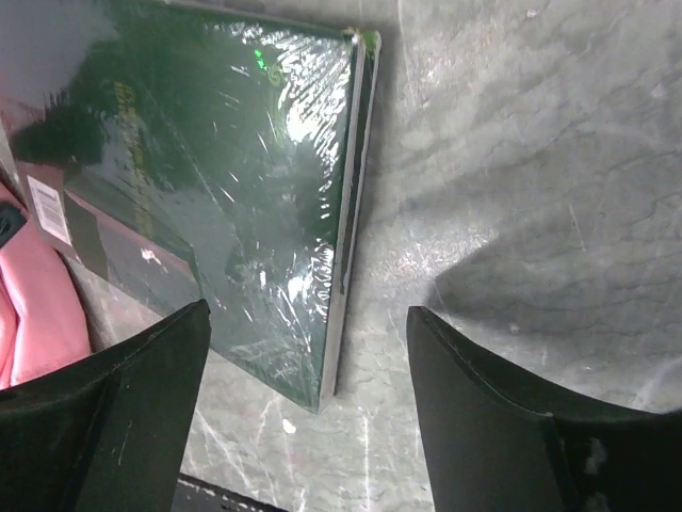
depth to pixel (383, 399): 0.191 meters
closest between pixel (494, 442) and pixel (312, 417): pixel (494, 442)
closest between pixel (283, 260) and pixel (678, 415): pixel (678, 415)
